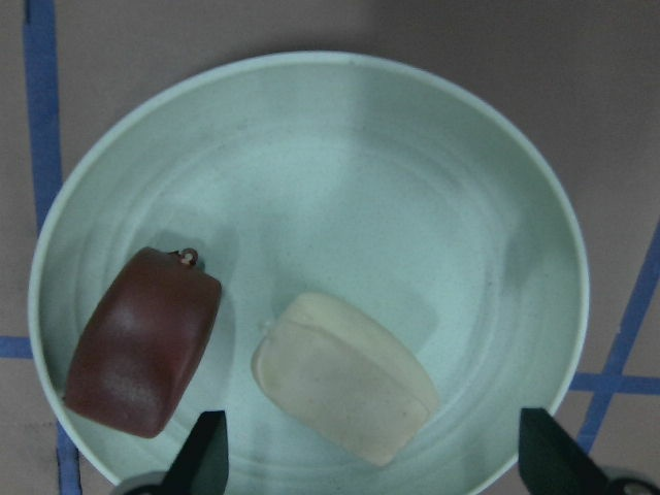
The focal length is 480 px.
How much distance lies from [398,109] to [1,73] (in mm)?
132

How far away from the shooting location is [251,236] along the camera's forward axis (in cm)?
18.0

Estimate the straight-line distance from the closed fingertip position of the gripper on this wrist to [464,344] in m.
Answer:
0.063

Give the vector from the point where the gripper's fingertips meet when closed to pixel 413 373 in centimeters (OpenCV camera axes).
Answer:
(1.6, -1.3, 0.9)

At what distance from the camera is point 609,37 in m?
0.168

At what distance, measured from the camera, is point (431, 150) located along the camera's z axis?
17.1cm

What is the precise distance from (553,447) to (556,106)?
118 millimetres

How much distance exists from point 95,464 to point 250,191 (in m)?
0.120

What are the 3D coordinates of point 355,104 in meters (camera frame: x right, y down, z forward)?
(0.007, -0.047, 0.159)

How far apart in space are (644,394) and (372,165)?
6.82 inches

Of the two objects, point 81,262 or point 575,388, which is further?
point 575,388

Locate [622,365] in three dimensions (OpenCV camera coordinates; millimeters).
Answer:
(132, 54, 218)

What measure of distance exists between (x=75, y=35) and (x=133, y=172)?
0.157 feet

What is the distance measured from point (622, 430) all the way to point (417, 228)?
15.2 cm

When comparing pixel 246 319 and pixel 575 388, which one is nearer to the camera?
pixel 246 319

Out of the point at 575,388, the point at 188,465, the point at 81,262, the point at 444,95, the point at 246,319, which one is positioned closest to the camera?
the point at 188,465

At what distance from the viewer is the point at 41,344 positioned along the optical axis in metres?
0.163

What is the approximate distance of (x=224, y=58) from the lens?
0.528 feet

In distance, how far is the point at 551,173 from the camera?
0.513 feet

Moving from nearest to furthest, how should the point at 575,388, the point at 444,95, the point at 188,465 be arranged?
1. the point at 188,465
2. the point at 444,95
3. the point at 575,388

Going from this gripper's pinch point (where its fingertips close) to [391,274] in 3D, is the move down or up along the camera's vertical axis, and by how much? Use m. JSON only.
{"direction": "up", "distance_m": 0.047}

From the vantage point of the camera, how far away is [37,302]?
6.17 inches

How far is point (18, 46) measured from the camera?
15.5 cm

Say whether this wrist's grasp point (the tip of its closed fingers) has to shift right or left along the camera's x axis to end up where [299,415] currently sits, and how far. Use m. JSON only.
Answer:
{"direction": "left", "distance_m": 0.024}

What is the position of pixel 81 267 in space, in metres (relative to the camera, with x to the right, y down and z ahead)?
(-0.089, 0.007, 0.168)

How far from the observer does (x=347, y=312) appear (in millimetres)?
170
